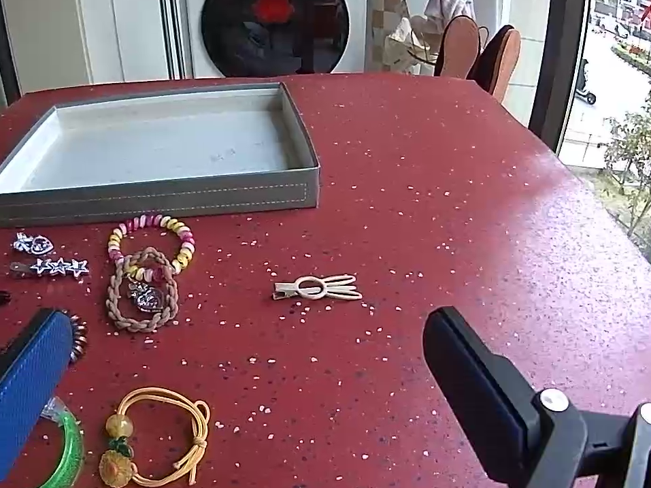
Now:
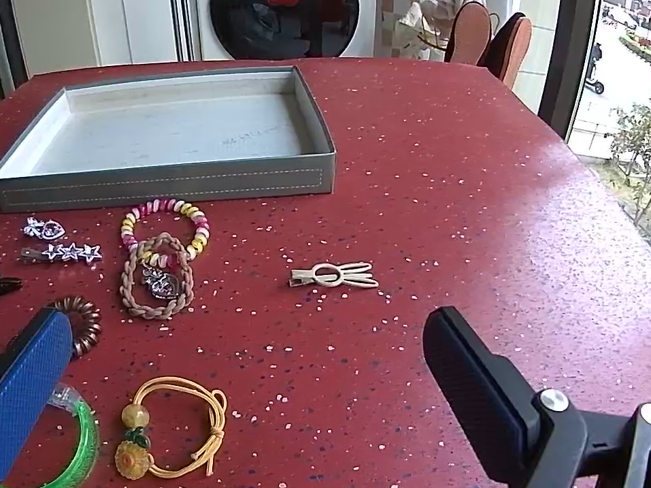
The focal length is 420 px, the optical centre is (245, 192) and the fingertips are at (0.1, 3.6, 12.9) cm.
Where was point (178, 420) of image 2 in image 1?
[161, 430]
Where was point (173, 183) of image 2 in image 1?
[160, 199]
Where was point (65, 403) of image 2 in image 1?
[51, 413]
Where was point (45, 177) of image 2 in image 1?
[35, 193]
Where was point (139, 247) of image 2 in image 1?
[125, 261]
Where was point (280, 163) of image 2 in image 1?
[265, 178]
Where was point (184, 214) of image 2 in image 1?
[170, 229]
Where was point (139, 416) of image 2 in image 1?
[123, 426]
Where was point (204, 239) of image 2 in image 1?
[189, 253]
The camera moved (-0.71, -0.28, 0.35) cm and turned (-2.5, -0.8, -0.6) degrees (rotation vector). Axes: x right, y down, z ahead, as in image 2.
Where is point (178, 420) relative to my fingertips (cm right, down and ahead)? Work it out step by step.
Same point in image 1: (161, 430)
Lens distortion: too large to triangulate
Depth ≈ 18.4 cm
Right of the camera ≈ -3.3 cm
Down from the camera ≈ 11.3 cm
Offset = (right, down, depth) - fingertips = (-3.3, 11.3, 18.4) - (0.1, 3.6, 12.9) = (-3.4, 7.7, 5.5) cm
Between the fingers? no
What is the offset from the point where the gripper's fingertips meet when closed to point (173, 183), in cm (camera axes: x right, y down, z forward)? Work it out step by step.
Same point in image 1: (160, 199)
Lens distortion: small
With the camera's turn undone = (160, 199) rotated by (2.5, 0.8, 0.6) degrees = (166, 180)
Disparity in x = 166 - 173 = -7 px, too small to triangulate
Depth ≈ 31.6 cm
Right of the camera = (x - centre x) × depth / focal length = (173 - 245) × 31.6 / 420 = -5.4 cm
Down from the camera = (y - centre y) × depth / focal length = (183 - 192) × 31.6 / 420 = -0.7 cm
Offset = (right, down, depth) - fingertips = (-5.4, -0.7, 31.6) - (0.1, 3.6, 12.9) = (-5.5, -4.3, 18.7) cm
Between the fingers? no
